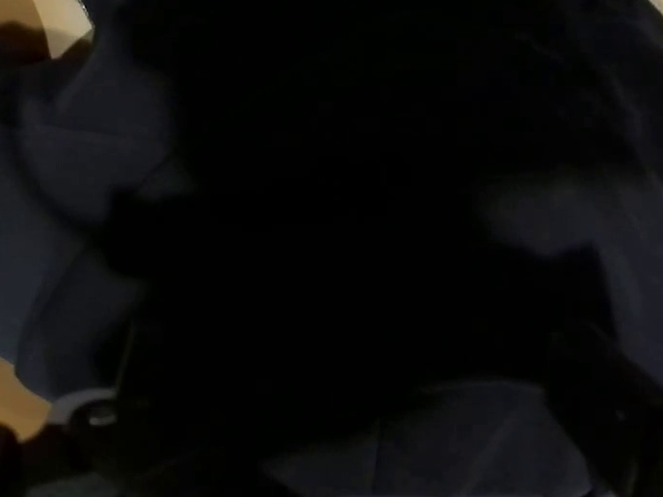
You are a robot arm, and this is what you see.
Find the depth of pixel 47,483. No need to be exact. Answer: 10 cm.
please estimate depth for pixel 657,477
No need to be exact. Answer: 10 cm.
Give me the depth of pixel 100,479. No need to be exact. Answer: 10 cm.
